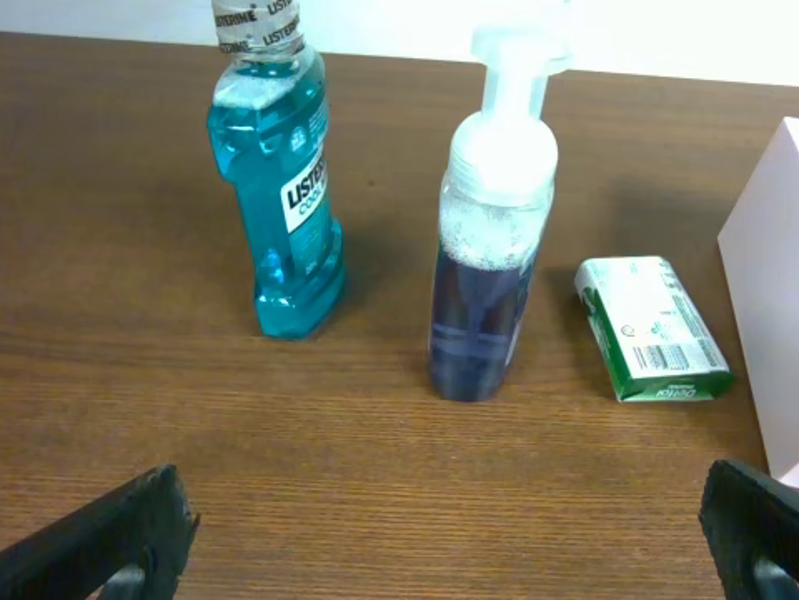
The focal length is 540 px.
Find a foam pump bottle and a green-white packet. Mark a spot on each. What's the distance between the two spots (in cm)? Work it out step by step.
Foam pump bottle: pixel (493, 250), depth ≈ 20.3 cm
Green-white packet: pixel (651, 327), depth ≈ 27.8 cm
Difference in the image plane ≈ 9.3 cm
Depth difference = 27.8 - 20.3 = 7.5 cm
Straight-line distance = sqrt(difference in the image plane^2 + depth difference^2) = sqrt(9.3^2 + 7.5^2) = 11.9 cm
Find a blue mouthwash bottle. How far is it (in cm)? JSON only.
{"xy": [287, 185], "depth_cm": 23.1}
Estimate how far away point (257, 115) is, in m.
0.206
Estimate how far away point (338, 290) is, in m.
0.309
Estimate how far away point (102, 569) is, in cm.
7.3
